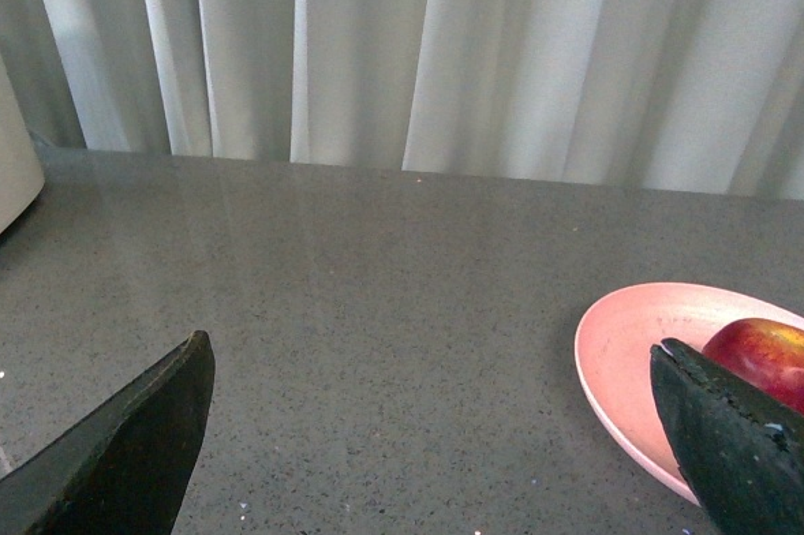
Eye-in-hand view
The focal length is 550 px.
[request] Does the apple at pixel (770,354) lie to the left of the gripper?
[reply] no
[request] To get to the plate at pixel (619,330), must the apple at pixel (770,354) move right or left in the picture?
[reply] left
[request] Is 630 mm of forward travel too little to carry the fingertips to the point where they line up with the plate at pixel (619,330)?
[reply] no
